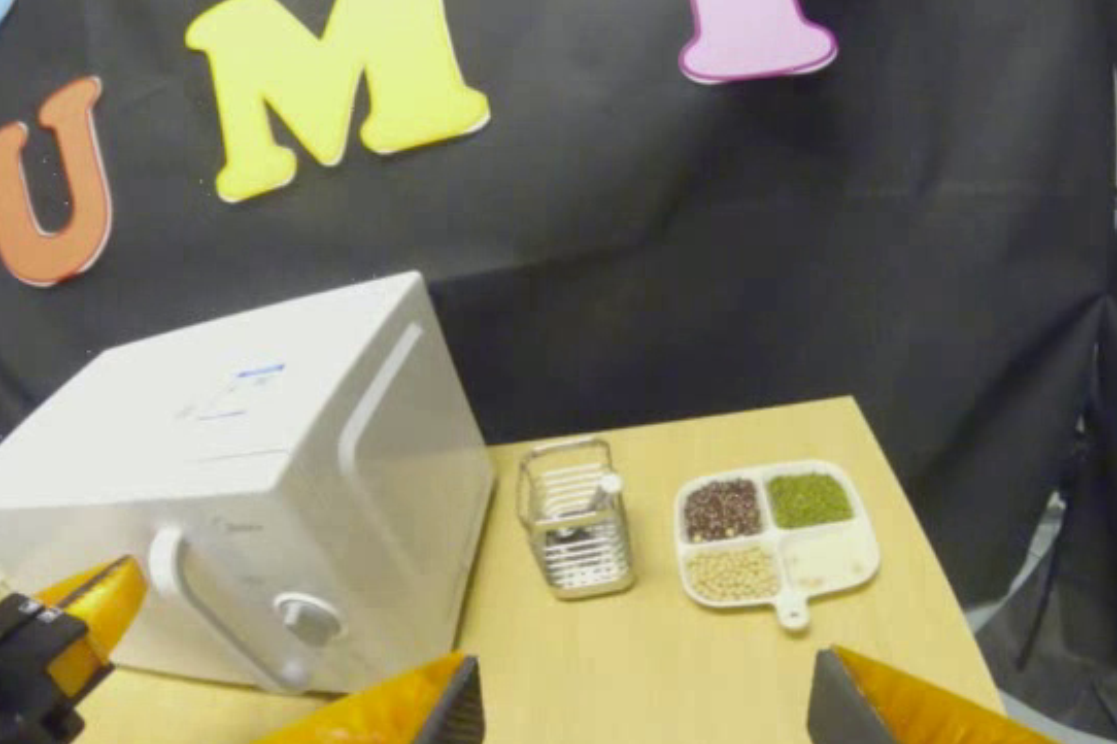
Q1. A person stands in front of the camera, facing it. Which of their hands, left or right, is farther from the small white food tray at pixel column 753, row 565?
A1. right

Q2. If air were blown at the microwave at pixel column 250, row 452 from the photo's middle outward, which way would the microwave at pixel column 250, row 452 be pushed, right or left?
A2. left

